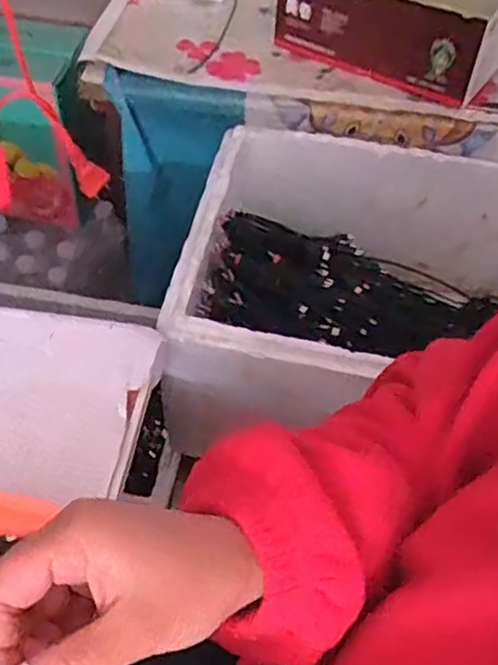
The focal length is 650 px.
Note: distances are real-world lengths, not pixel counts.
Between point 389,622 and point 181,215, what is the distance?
27.61 inches

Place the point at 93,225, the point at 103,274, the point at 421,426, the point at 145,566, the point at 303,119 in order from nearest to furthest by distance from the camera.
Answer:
the point at 145,566, the point at 421,426, the point at 303,119, the point at 93,225, the point at 103,274

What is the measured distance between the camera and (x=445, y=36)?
767mm

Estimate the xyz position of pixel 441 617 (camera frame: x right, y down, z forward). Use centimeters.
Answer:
(8.2, 12.1, 26.4)

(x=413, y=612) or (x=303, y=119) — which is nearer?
(x=413, y=612)

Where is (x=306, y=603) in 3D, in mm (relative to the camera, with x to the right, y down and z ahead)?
(26, 122, 277)

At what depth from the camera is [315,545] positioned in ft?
0.908

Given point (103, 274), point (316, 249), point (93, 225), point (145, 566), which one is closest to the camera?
point (145, 566)

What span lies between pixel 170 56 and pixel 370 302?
393mm

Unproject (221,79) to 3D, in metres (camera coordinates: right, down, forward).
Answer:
(-0.035, -0.285, 0.837)

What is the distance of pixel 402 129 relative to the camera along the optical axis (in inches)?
31.99

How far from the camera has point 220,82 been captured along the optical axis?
0.835 meters

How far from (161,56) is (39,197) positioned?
34.4 centimetres

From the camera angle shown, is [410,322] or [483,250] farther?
[483,250]

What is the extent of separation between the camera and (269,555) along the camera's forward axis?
27.5 centimetres

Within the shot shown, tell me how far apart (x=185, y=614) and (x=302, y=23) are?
76.0 centimetres

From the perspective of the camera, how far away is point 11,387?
0.544 metres

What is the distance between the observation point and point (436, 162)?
0.819 metres

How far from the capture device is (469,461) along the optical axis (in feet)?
1.000

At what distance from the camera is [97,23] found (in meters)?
1.000

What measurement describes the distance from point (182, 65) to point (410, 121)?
10.67 inches

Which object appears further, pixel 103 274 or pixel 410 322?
pixel 103 274

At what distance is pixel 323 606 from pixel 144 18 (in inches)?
32.48
